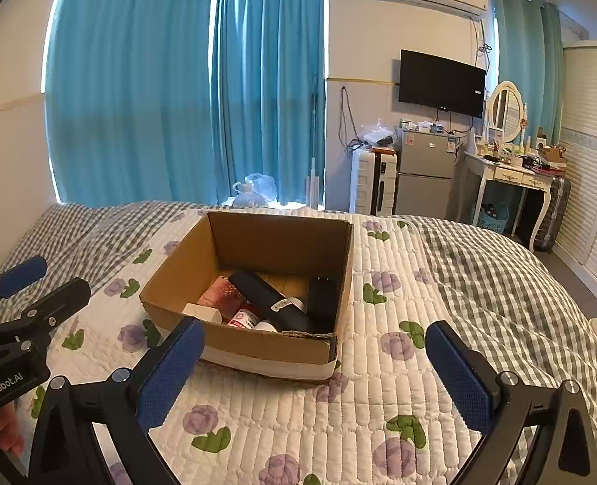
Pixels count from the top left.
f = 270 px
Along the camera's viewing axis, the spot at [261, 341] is 23 centimetres out.
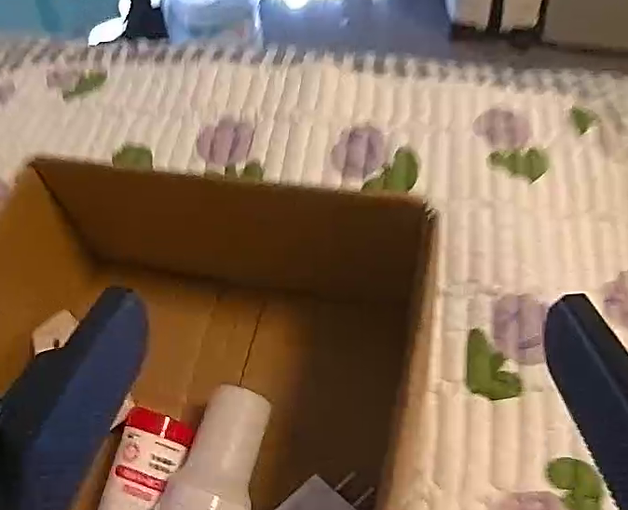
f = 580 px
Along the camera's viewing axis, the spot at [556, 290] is 34 centimetres out.
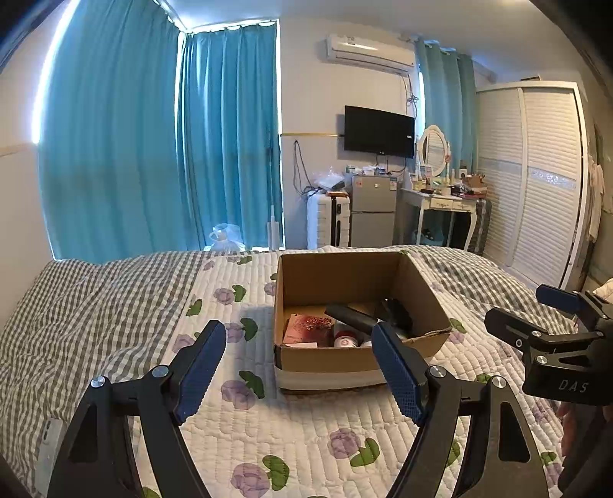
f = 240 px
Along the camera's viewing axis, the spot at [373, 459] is 20 centimetres out.
